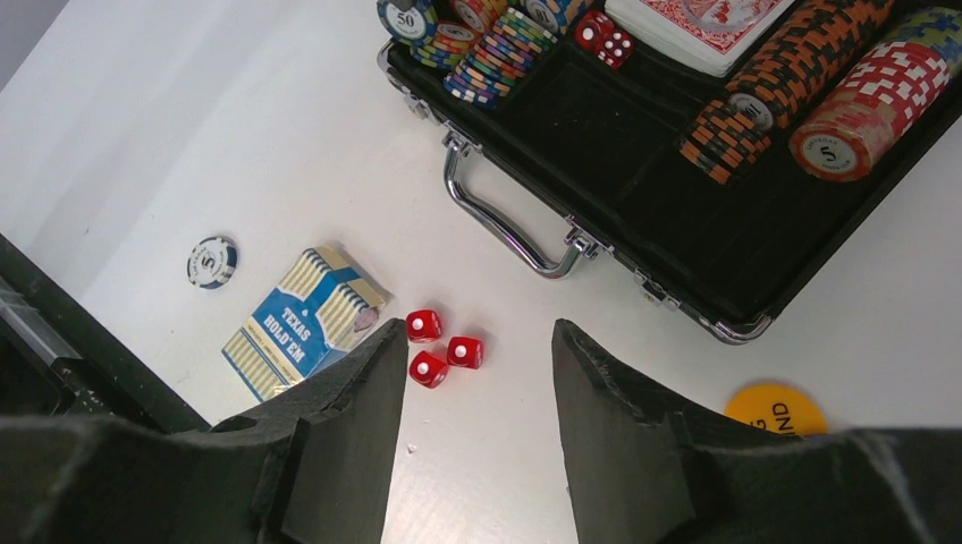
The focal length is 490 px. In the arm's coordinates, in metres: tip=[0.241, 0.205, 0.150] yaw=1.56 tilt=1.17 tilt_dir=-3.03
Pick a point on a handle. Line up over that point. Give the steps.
Handle: at (582, 246)
Where the gripper would land: (550, 363)
Error right in the image ≈ 0.024 m
Error up in the image ≈ 0.061 m
Image right, in the arm's axes = (cos(yaw), sin(yaw)) = (cos(1.56), sin(1.56)) = (0.011, 1.000)
Image up, in the arm's axes = (-sin(yaw), cos(yaw)) = (-1.000, 0.011)
Move = error right · image right + error up · image up = 0.024 · (0.011, 1.000) + 0.061 · (-1.000, 0.011) = (-0.061, 0.025) m
Goal = tip + move = (0.241, 0.205) + (-0.061, 0.025) = (0.180, 0.230) m
Length of the move = √((-0.061)² + 0.025²) = 0.066 m
Lined up to begin with (within 0.02 m)? 0.066 ≥ 0.02, so no
